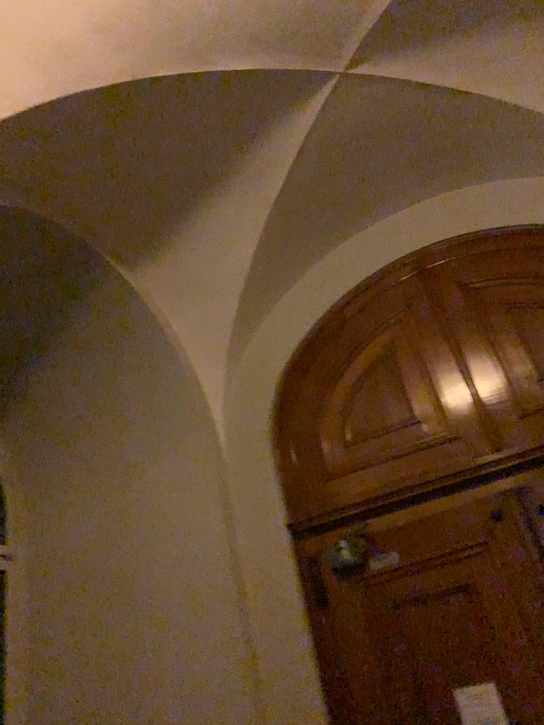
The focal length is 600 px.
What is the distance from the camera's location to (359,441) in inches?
151

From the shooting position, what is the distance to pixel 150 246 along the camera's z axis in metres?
3.88

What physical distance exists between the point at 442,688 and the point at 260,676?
3.24 feet

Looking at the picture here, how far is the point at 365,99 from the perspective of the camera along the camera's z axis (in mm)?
3383

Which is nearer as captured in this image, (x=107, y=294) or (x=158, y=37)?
(x=158, y=37)

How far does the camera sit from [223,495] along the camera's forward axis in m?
3.88

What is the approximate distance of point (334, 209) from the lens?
4.12m

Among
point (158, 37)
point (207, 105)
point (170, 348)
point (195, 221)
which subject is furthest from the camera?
point (170, 348)

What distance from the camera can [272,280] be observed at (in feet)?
14.3

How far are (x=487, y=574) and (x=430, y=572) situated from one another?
0.30 metres

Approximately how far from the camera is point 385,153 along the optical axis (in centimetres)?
376

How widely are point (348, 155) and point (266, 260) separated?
34.9 inches

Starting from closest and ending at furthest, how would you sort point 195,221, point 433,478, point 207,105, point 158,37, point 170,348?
point 158,37
point 207,105
point 433,478
point 195,221
point 170,348

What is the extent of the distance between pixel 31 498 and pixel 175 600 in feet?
4.27

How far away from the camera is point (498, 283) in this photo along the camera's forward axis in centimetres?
383

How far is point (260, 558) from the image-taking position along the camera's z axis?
147 inches

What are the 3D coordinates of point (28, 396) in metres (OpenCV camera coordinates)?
(-1.66, 0.28, 4.14)

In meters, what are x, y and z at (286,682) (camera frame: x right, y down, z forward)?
(0.09, 1.82, 3.35)

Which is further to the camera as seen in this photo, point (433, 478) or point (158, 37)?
point (433, 478)

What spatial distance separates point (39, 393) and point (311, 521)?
6.66 feet

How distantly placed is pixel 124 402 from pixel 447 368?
7.04ft

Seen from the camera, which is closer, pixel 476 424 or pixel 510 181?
pixel 476 424

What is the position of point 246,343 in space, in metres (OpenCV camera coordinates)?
(-0.18, -0.09, 4.38)
